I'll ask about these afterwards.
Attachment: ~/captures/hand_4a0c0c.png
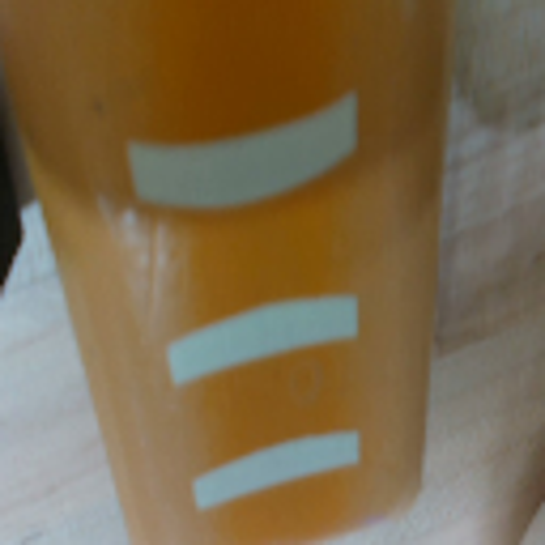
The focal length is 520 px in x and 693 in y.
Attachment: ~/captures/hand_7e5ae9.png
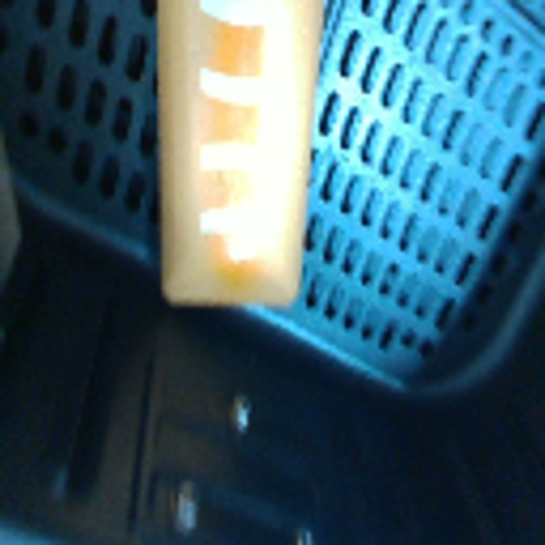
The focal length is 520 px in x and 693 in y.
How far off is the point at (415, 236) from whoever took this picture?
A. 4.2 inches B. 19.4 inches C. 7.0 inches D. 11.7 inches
D.
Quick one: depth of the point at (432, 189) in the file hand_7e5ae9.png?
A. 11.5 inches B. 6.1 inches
A.
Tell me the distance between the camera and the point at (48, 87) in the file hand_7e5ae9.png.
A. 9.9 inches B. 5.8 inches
A.
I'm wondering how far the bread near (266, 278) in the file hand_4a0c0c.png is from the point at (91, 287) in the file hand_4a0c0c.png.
0.9 inches.
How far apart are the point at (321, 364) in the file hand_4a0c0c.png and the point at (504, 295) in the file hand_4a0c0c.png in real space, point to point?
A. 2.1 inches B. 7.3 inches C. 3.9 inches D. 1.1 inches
A.
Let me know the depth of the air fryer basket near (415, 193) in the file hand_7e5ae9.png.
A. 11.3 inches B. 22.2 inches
A.
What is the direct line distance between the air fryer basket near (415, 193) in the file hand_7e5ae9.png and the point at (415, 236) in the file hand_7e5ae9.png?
0.8 inches.
